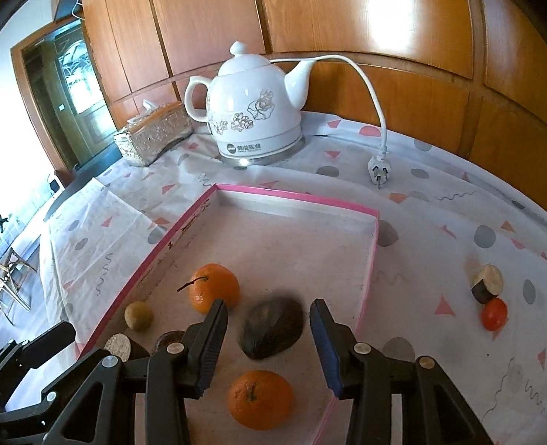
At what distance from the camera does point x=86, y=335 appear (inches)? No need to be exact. approximately 6 inches
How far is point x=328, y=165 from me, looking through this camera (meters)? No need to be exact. approximately 0.31 meters
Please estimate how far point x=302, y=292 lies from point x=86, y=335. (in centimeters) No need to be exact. approximately 24 centimeters
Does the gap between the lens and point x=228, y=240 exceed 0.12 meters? yes
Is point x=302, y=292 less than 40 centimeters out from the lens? yes
